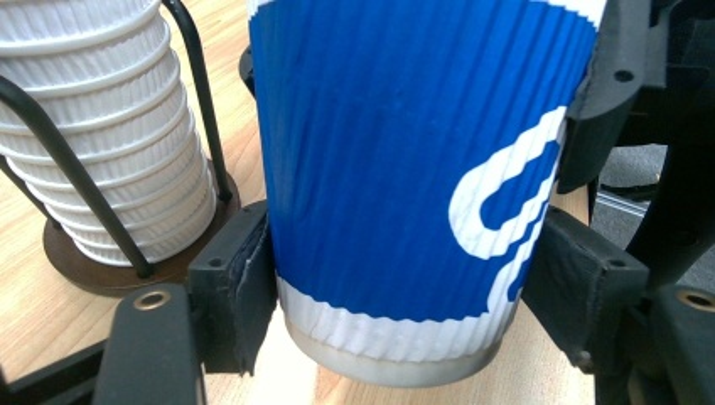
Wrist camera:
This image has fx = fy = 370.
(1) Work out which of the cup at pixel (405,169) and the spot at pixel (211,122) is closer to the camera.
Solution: The cup at pixel (405,169).
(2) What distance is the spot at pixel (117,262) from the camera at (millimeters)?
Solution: 193 millimeters.
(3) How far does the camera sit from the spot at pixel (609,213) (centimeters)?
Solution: 110.9 centimeters.
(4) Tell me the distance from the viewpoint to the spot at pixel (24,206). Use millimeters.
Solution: 228 millimeters.
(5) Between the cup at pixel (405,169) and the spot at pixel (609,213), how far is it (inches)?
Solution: 51.2 inches.
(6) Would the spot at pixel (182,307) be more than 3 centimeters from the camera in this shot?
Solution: Yep.
